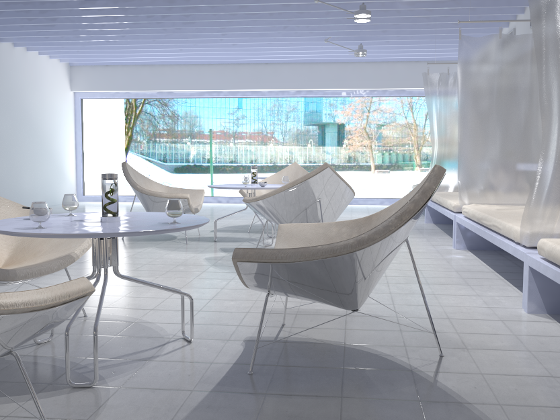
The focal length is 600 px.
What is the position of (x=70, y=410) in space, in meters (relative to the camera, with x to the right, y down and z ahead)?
(-0.64, 0.62, 1.85)

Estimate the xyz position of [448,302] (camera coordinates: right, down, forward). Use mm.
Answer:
(922, 507, 3244)

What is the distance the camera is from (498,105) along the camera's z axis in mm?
5114

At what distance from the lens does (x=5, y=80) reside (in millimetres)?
8796

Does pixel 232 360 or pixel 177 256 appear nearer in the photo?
pixel 232 360

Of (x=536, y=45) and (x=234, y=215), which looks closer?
(x=536, y=45)

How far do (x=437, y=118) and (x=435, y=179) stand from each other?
5.31 meters

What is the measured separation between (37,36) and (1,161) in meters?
1.89

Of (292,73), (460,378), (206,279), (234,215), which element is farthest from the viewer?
(292,73)

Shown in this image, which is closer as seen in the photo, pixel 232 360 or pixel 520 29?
pixel 232 360

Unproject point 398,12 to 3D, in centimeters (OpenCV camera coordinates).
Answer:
(139, -230, 691)

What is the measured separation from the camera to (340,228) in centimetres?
278

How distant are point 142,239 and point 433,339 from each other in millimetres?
3819

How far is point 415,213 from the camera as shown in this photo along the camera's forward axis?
6.94ft

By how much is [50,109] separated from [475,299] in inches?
341

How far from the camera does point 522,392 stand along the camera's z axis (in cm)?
199

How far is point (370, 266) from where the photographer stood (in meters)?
2.08

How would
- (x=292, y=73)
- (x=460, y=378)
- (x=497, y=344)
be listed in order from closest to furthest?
(x=460, y=378) < (x=497, y=344) < (x=292, y=73)

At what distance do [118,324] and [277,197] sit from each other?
2006 mm

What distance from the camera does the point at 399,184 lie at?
39.2 feet

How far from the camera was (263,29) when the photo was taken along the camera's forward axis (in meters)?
7.81

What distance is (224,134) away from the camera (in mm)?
12304

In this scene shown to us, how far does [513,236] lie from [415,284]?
2.17ft
